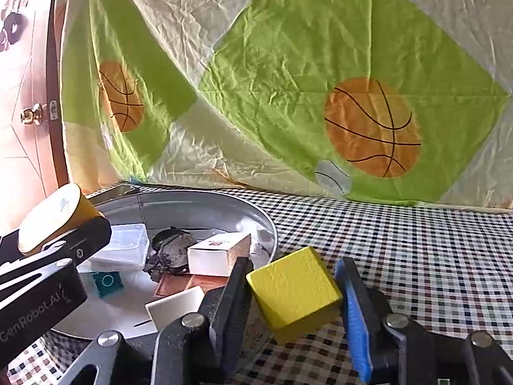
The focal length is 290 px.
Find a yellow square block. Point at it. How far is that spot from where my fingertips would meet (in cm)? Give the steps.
Where the fingertips would meet: pixel (294, 270), depth ≈ 12.9 cm
Yellow square block: pixel (298, 296), depth ≈ 9.7 cm
Ahead = object depth − fingertip depth = 9.7 − 12.9 = -3.2 cm
Right of the fingertips ≈ 0.1 cm
Down from the fingertips ≈ 0.1 cm
Distance = √(ahead² + right² + down²) = √((-3.2)² + 0.1² + 0.1²) = 3.2 cm
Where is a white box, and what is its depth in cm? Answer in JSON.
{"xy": [212, 256], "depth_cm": 24.6}
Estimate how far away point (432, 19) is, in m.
0.342
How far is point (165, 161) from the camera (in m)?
0.550
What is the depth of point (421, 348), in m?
0.062
